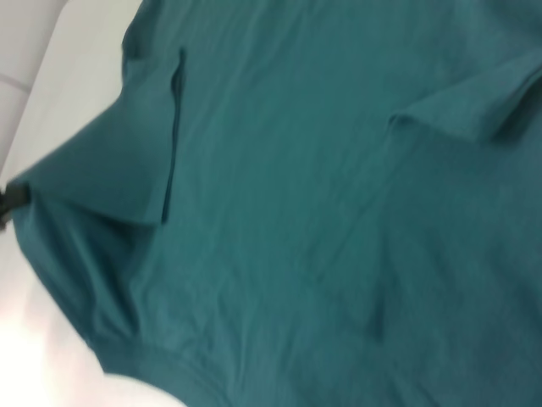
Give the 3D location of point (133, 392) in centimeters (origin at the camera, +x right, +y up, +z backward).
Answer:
(-11.6, -15.1, -41.9)

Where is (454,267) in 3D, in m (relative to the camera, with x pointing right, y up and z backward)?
(0.091, -0.032, -0.265)

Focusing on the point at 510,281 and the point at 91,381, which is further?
the point at 91,381

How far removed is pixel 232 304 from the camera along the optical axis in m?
0.37

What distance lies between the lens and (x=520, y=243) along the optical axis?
247 mm

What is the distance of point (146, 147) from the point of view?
50.3 cm

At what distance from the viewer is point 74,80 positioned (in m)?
0.70

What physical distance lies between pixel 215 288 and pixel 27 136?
0.52 metres

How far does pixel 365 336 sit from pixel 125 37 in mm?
441

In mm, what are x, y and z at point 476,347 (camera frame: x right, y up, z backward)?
(96, -68, -248)

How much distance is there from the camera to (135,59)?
566 mm

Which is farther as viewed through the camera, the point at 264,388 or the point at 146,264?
the point at 146,264

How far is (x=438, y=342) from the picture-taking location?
0.26 meters

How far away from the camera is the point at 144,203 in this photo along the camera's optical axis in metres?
0.48

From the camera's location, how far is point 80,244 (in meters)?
0.46

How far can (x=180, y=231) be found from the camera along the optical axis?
1.431 ft

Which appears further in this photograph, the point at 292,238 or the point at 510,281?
the point at 292,238

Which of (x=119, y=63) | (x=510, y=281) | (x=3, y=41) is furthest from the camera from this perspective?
(x=3, y=41)

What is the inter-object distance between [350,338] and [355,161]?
0.363 ft

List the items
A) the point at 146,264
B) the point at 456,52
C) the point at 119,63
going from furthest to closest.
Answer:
the point at 119,63 → the point at 146,264 → the point at 456,52

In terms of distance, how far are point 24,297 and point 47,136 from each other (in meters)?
0.23

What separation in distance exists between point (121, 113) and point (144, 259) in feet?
0.52

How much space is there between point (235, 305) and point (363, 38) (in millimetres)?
207
